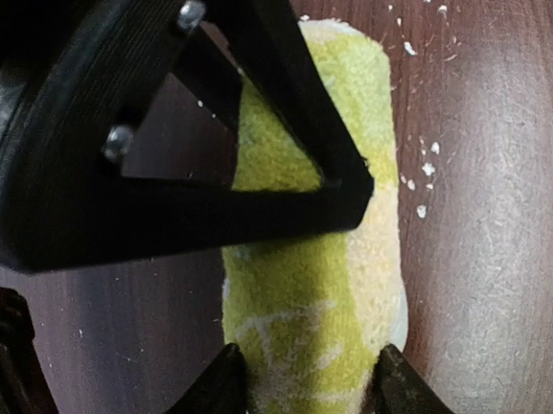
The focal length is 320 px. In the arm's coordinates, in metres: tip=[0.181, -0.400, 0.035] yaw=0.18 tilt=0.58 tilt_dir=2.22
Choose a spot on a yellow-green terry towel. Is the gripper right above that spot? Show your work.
Yellow-green terry towel: at (314, 306)
Spot straight below the gripper: (310, 360)
Error right in the image ≈ 0.007 m
Error up in the image ≈ 0.024 m
Image right, in the arm's axes = (cos(yaw), sin(yaw)) = (cos(0.18), sin(0.18)) = (0.984, 0.179)
Image up, in the arm's axes = (-sin(yaw), cos(yaw)) = (-0.179, 0.984)
Move = error right × image right + error up × image up = 0.007 × (0.984, 0.179) + 0.024 × (-0.179, 0.984) = (0.003, 0.025) m
Target = tip + move = (0.181, -0.400) + (0.003, 0.025) = (0.184, -0.375) m
Distance to move = √(0.003² + 0.025²) = 0.025 m
Lined up (within 0.02 m)? 0.025 ≥ 0.02, so no
